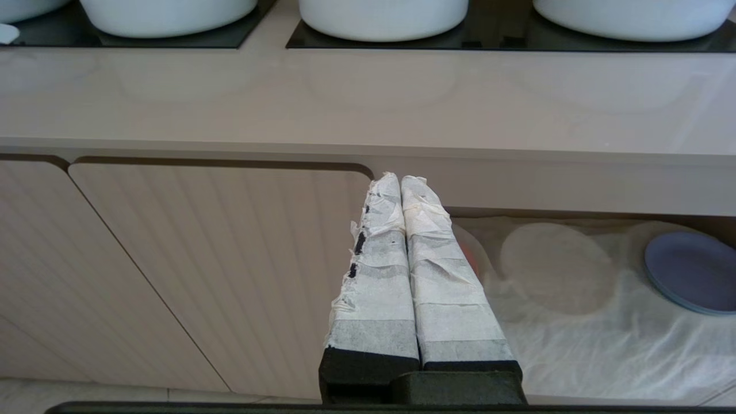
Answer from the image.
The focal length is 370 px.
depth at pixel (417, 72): 22in.
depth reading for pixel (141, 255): 23in.
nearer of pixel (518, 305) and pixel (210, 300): Pixel (210, 300).
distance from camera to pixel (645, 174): 17in.
